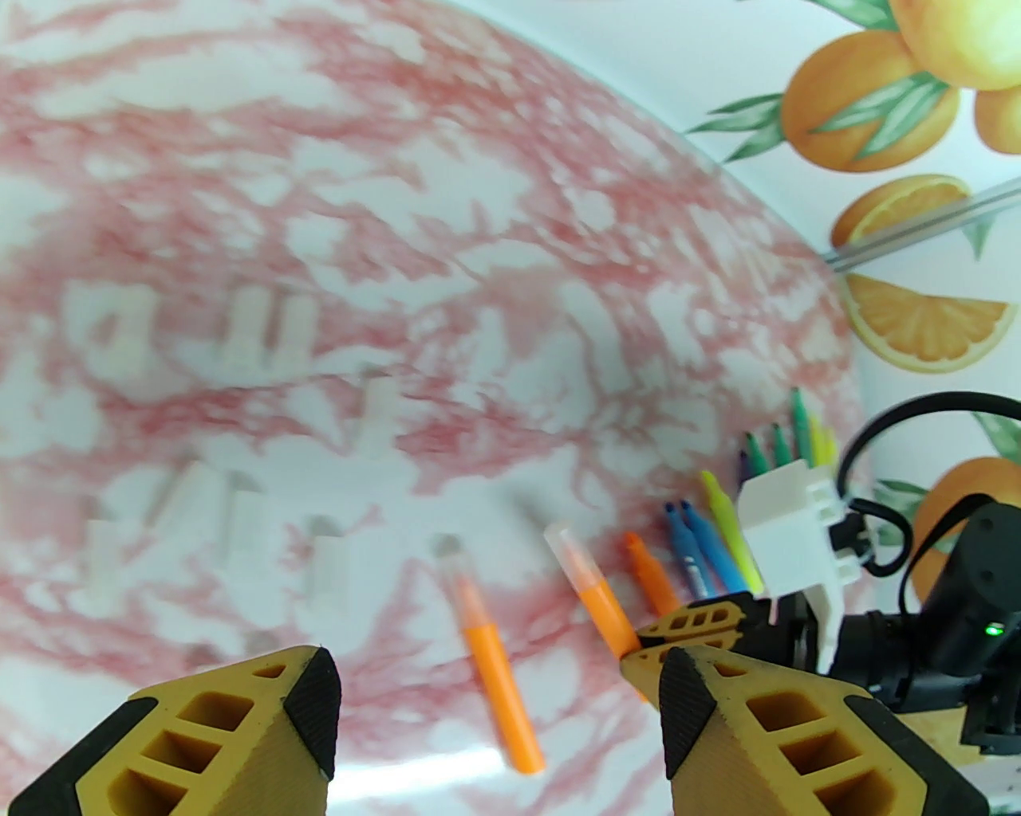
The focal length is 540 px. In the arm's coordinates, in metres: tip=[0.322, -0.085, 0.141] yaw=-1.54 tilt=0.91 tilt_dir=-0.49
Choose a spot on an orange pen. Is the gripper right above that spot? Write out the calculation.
Orange pen: at (480, 633)
Where the gripper would land: (290, 600)
Gap right in the picture ≈ 0.089 m
Gap up in the picture ≈ -0.016 m
Picture right, in the arm's axes = (cos(yaw), sin(yaw)) = (cos(-1.54), sin(-1.54)) = (0.031, -1.000)
Picture up, in the arm's axes = (-sin(yaw), cos(yaw)) = (1.000, 0.031)
Move = gap right × picture right + gap up × picture up = 0.089 × (0.031, -1.000) + (-0.016) × (1.000, 0.031) = (-0.013, -0.089) m
Goal = tip + move = (0.322, -0.085) + (-0.013, -0.089) = (0.309, -0.174) m
Length of the move = √((-0.013)² + (-0.089)²) = 0.090 m
Lined up (within 0.02 m)? 0.090 ≥ 0.02, so no
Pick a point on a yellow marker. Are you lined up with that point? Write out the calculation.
Yellow marker: at (724, 514)
Where the gripper would land: (290, 600)
Gap right in the picture ≈ 0.299 m
Gap up in the picture ≈ 0.045 m
Picture right, in the arm's axes = (cos(yaw), sin(yaw)) = (cos(-1.54), sin(-1.54)) = (0.031, -1.000)
Picture up, in the arm's axes = (-sin(yaw), cos(yaw)) = (1.000, 0.031)
Move = gap right × picture right + gap up × picture up = 0.299 × (0.031, -1.000) + 0.045 × (1.000, 0.031) = (0.054, -0.298) m
Goal = tip + move = (0.322, -0.085) + (0.054, -0.298) = (0.376, -0.383) m
Length of the move = √(0.054² + (-0.298)²) = 0.303 m
Lined up (within 0.02 m)? 0.303 ≥ 0.02, so no
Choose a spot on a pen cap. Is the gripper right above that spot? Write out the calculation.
Pen cap: at (572, 554)
Where the gripper would land: (290, 600)
Gap right in the picture ≈ 0.131 m
Gap up in the picture ≈ 0.022 m
Picture right, in the arm's axes = (cos(yaw), sin(yaw)) = (cos(-1.54), sin(-1.54)) = (0.031, -1.000)
Picture up, in the arm's axes = (-sin(yaw), cos(yaw)) = (1.000, 0.031)
Move = gap right × picture right + gap up × picture up = 0.131 × (0.031, -1.000) + 0.022 × (1.000, 0.031) = (0.026, -0.130) m
Goal = tip + move = (0.322, -0.085) + (0.026, -0.130) = (0.348, -0.215) m
Length of the move = √(0.026² + (-0.130)²) = 0.133 m
Lined up (within 0.02 m)? 0.133 ≥ 0.02, so no
